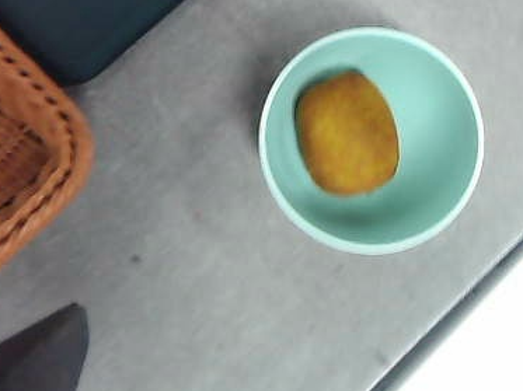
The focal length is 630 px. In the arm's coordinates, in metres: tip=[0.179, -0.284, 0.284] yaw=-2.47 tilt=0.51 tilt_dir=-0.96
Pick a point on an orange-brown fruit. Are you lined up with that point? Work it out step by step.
Orange-brown fruit: at (347, 131)
Going straight down, the gripper lands at: (315, 277)
Error right in the picture ≈ 0.017 m
Error up in the picture ≈ 0.081 m
Picture right, in the arm's axes = (cos(yaw), sin(yaw)) = (cos(-2.47), sin(-2.47)) = (-0.783, -0.622)
Picture up, in the arm's axes = (-sin(yaw), cos(yaw)) = (0.622, -0.783)
Move = error right × picture right + error up × picture up = 0.017 × (-0.783, -0.622) + 0.081 × (0.622, -0.783) = (0.037, -0.074) m
Target = tip + move = (0.179, -0.284) + (0.037, -0.074) = (0.216, -0.358) m
Distance to move = √(0.037² + (-0.074)²) = 0.083 m
Lined up (within 0.02 m)? 0.083 ≥ 0.02, so no
